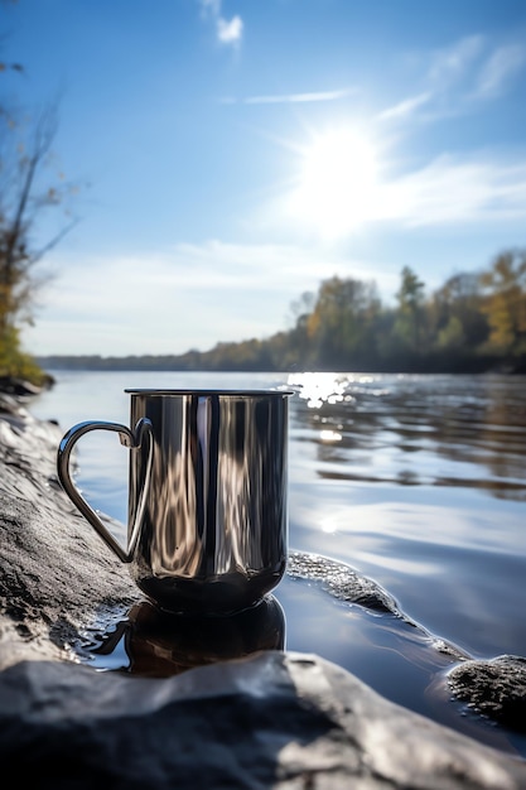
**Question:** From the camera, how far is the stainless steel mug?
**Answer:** Close to 16.5 inches.

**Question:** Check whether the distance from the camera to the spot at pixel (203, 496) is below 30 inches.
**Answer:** yes

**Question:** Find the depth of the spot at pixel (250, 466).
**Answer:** Close to 16.8 inches.

